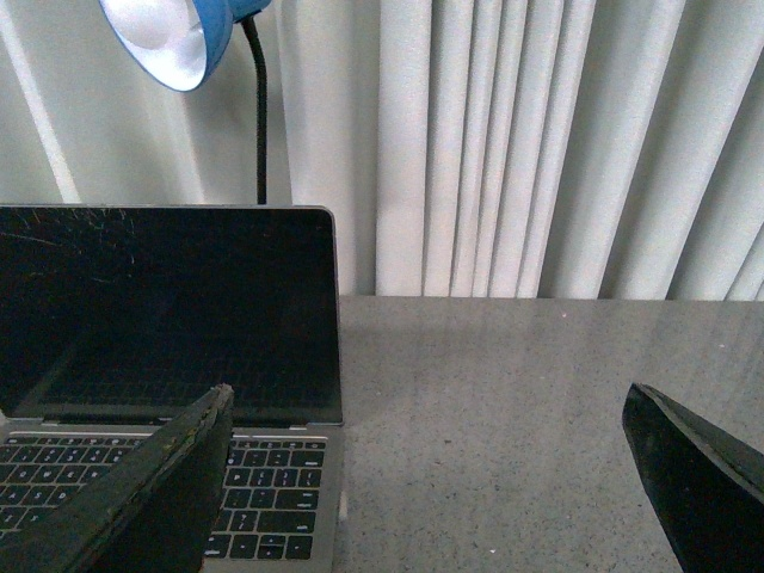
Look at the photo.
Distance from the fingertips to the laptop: thirty centimetres.
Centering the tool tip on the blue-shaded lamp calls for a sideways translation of sixteen centimetres left.
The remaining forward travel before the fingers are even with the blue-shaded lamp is thirty-two centimetres.
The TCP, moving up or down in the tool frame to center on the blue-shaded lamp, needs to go six centimetres up.
